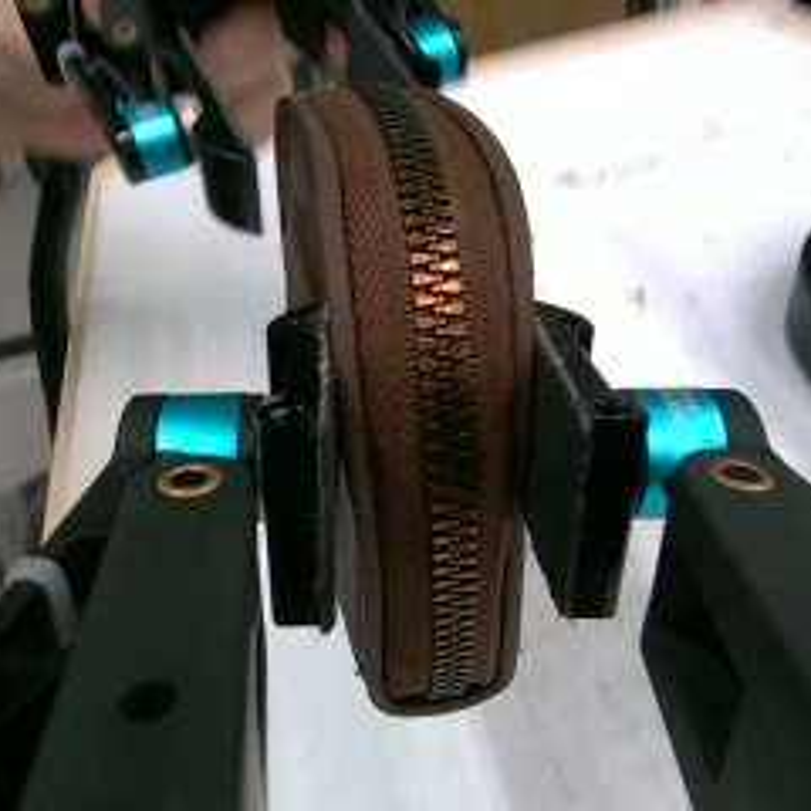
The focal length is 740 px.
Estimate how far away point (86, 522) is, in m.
0.079
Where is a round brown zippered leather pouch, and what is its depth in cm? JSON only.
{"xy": [403, 201], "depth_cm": 9.1}
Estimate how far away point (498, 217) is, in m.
0.094
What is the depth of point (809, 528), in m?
0.067
